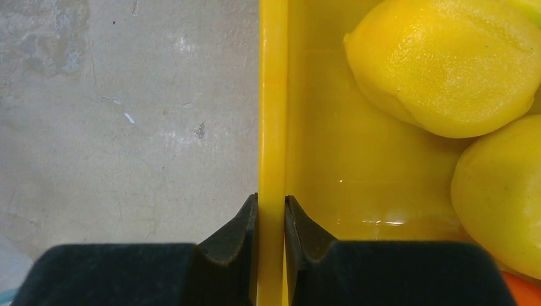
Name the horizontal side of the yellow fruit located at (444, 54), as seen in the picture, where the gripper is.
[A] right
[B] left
B
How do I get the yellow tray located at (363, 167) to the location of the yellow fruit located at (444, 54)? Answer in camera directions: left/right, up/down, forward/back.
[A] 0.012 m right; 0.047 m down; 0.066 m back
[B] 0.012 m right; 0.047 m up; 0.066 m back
B
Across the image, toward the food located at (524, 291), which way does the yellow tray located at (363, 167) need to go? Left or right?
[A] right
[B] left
A
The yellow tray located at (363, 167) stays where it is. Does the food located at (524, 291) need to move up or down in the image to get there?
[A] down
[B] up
B
